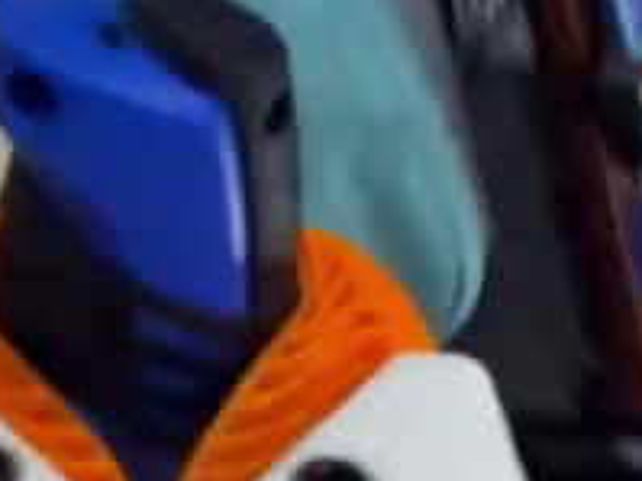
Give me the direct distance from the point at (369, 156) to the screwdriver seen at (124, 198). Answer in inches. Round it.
around 11 inches
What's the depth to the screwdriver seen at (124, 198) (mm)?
around 146 millimeters
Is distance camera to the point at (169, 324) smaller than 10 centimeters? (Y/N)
N
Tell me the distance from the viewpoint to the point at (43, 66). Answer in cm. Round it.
around 14 centimeters
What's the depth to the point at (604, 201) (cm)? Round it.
around 133 centimeters
